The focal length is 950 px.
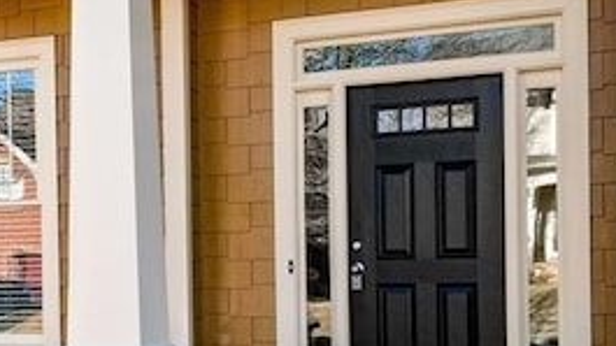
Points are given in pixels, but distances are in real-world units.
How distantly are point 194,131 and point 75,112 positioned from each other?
4.33ft

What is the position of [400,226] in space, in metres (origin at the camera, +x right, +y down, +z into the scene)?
(0.49, 0.30, 5.31)

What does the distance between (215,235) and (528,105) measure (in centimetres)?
180

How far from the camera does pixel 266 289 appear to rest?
5.38 meters

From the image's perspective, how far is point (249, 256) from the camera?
5.42 m

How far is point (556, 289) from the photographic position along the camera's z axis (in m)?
5.14

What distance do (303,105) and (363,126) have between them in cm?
36

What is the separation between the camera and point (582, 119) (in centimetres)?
513

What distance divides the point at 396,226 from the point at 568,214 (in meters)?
0.85

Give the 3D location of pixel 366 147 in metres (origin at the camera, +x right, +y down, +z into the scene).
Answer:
(0.30, -0.13, 5.38)

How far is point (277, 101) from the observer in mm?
5442

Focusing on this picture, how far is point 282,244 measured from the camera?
5.38 meters

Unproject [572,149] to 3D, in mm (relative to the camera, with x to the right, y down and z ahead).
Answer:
(1304, -102, 5131)

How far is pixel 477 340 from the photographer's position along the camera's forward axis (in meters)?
5.20

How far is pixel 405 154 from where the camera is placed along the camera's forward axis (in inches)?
210

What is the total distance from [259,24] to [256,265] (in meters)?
1.37

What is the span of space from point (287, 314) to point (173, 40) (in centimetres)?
165

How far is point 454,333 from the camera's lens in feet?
17.1
